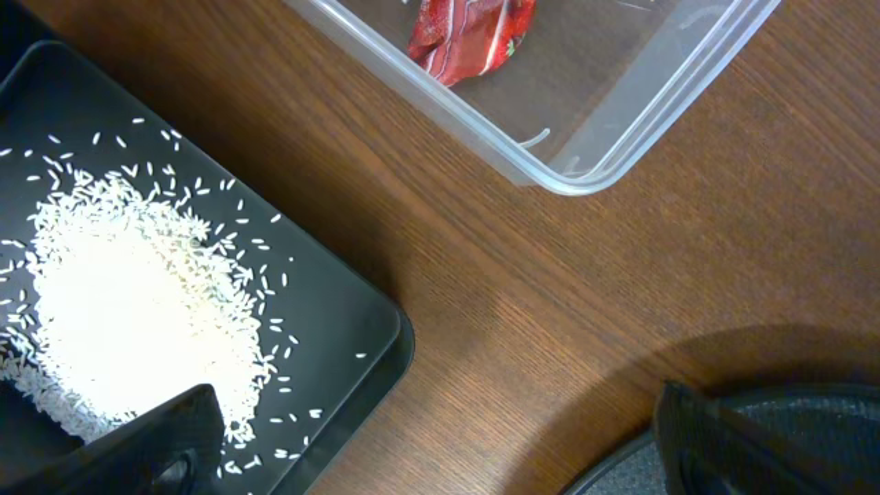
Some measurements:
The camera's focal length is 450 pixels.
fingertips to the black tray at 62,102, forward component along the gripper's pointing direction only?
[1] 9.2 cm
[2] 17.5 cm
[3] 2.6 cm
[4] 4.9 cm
2
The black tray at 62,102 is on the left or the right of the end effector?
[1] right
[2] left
2
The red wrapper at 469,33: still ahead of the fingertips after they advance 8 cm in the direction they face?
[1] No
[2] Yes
2
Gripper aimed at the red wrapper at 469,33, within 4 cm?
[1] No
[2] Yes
1
